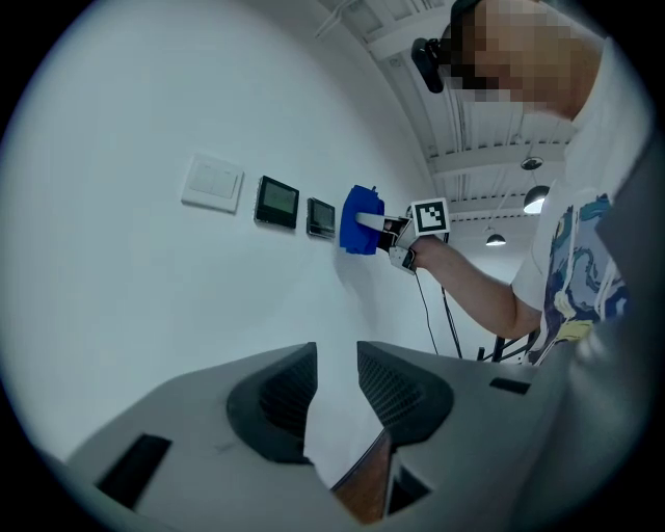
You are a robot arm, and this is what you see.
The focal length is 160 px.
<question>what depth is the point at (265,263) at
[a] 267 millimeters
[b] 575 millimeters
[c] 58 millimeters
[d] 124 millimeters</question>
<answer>[a] 267 millimeters</answer>
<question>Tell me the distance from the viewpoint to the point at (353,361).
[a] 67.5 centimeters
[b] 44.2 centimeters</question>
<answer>[b] 44.2 centimeters</answer>
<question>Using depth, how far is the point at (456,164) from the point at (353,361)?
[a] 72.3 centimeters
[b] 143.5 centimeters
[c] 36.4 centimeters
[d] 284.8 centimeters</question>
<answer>[d] 284.8 centimeters</answer>
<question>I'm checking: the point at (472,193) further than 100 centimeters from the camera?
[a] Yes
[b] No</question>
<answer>[a] Yes</answer>
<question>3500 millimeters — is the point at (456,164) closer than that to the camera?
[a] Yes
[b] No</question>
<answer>[a] Yes</answer>
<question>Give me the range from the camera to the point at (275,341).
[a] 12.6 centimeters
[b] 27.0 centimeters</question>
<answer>[b] 27.0 centimeters</answer>
